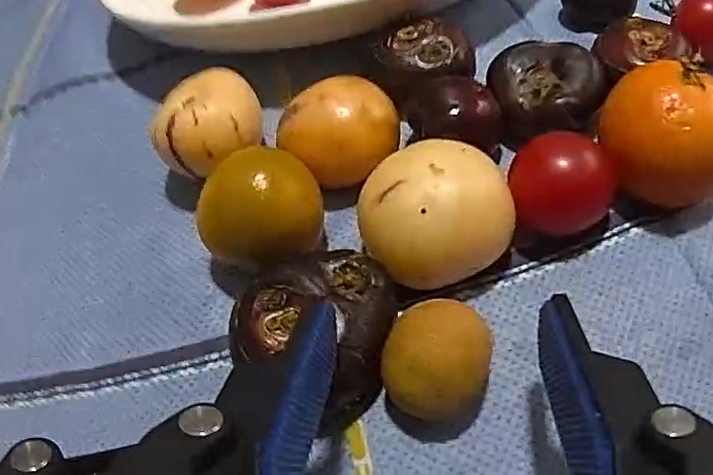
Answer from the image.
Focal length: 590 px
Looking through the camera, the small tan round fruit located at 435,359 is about 5.0 inches away.
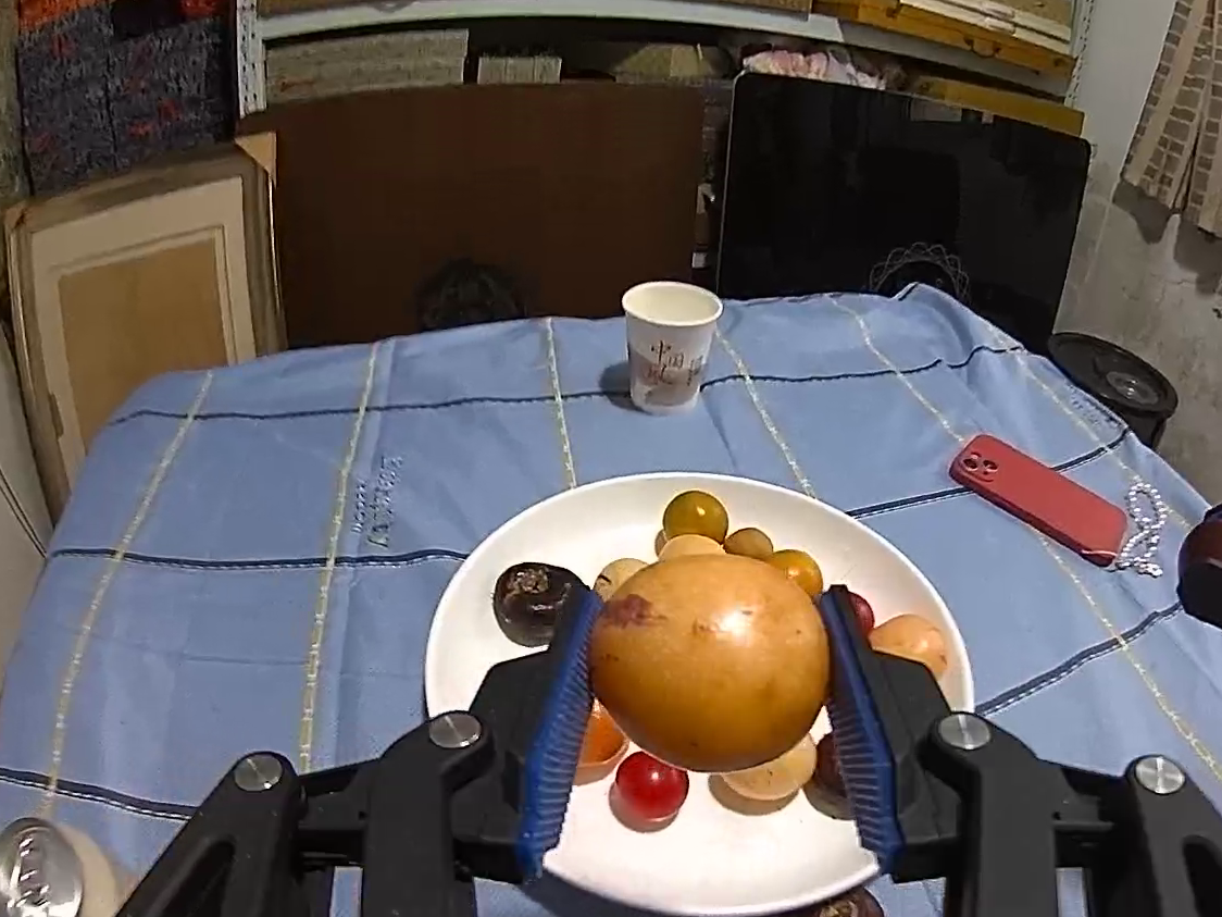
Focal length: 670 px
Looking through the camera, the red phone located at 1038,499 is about 18.3 inches away.
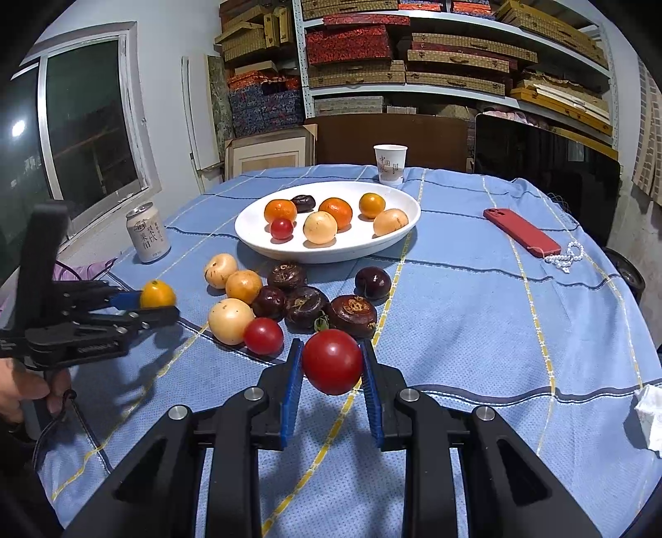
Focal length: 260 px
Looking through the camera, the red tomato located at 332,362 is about 4.2 inches away.
